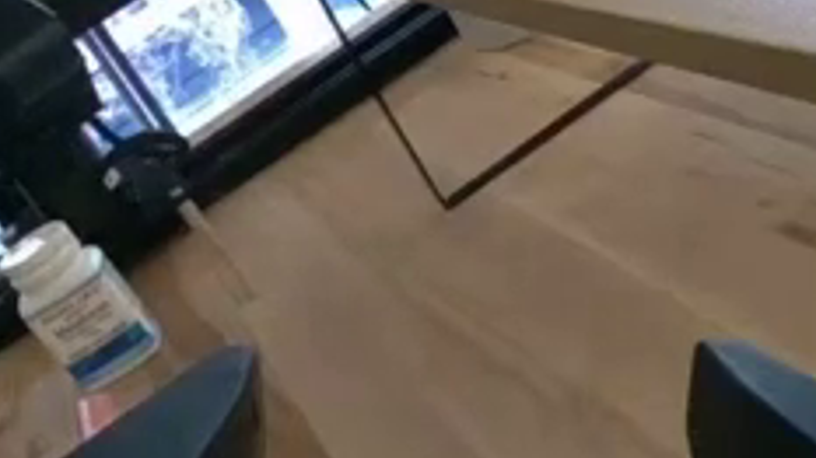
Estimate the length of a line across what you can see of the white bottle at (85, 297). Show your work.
Real size ≈ 5.2 cm
Edges: (35, 335), (116, 274)
Size in the image = √((116 - 35)² + (335 - 274)²) = 101 px
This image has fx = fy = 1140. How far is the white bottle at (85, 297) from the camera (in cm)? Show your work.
Distance from the camera = focal length · real size / size in the image = 1140 · 5.2 / 101 = 58.7 cm
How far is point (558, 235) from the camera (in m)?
0.486
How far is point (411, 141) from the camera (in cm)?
66.3
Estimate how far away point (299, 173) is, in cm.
71.6
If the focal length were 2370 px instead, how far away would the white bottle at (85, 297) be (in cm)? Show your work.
Distance from the camera = focal length · real size / size in the image = 2370 · 5.2 / 101 = 122.0 cm
